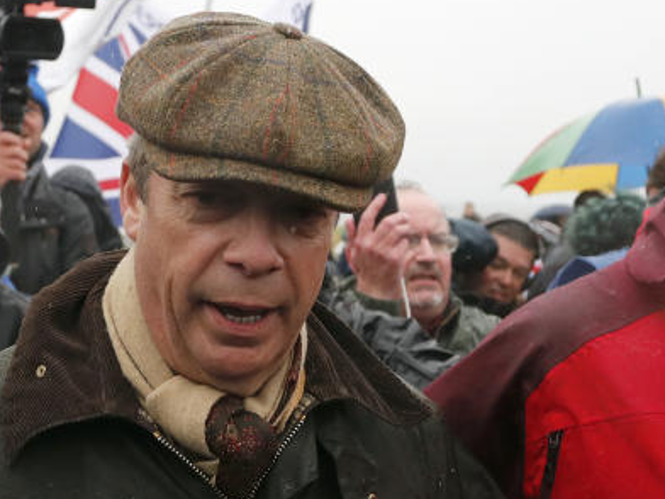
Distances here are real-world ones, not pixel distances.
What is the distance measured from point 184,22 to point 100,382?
64 centimetres

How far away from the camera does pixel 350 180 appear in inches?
74.8

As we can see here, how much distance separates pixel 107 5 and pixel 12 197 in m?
2.73

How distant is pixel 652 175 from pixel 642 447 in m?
3.34

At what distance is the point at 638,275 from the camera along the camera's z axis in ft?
8.09

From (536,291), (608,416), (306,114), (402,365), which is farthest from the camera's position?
(536,291)

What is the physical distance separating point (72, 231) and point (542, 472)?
3447 mm

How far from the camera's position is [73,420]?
184 cm

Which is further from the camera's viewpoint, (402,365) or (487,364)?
(402,365)

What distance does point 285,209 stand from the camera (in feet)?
6.42

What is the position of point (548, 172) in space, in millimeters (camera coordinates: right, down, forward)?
(1806, -644, 10043)

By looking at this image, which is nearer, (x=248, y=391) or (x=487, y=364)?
(x=248, y=391)

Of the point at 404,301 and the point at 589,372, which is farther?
the point at 404,301

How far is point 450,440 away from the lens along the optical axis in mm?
2179

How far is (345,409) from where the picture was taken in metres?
2.06

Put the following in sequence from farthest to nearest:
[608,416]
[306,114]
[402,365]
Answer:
[402,365], [608,416], [306,114]

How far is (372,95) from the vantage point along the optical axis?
2.04m

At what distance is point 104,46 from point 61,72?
167 centimetres

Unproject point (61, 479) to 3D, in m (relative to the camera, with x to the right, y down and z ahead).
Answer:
(-0.43, 0.36, 1.85)

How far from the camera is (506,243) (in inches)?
267

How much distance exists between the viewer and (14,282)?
5.14 meters

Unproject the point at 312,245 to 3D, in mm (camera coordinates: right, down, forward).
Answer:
(-33, -7, 1982)

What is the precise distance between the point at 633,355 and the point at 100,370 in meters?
1.05
